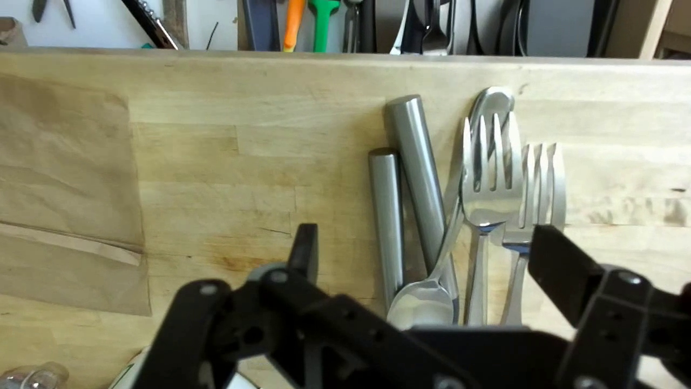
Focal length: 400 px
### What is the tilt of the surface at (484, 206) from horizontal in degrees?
5

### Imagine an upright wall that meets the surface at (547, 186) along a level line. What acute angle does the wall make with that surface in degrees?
70

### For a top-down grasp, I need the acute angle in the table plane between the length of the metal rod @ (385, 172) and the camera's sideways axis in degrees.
83

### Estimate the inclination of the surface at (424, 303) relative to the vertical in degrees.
79

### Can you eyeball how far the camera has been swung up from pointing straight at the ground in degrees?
29

